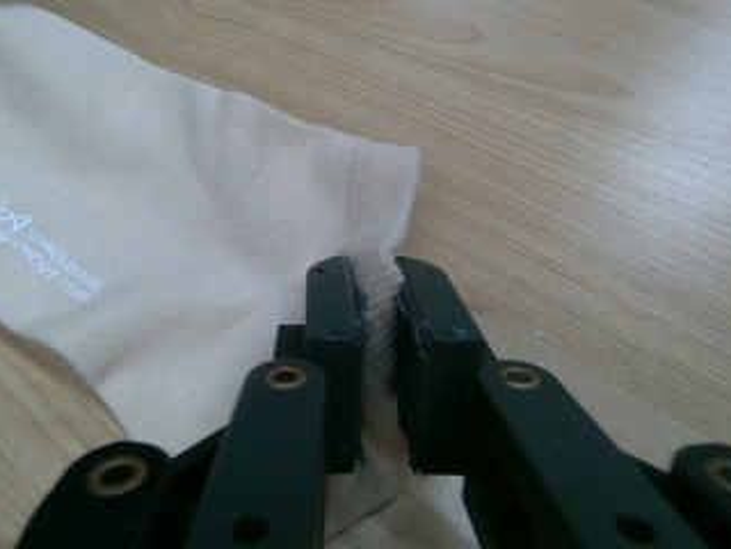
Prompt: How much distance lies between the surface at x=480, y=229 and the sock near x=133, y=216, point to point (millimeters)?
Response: Approximately 85 mm.

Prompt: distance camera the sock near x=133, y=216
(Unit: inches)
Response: The camera is 4.4 in from the sock near x=133, y=216.

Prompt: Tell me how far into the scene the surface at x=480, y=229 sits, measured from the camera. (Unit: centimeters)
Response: About 13.0 cm from the camera.

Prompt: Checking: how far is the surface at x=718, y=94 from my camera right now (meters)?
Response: Estimated at 0.159 m.

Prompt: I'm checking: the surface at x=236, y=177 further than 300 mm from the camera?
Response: No.

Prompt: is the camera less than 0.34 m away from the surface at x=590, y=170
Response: Yes.

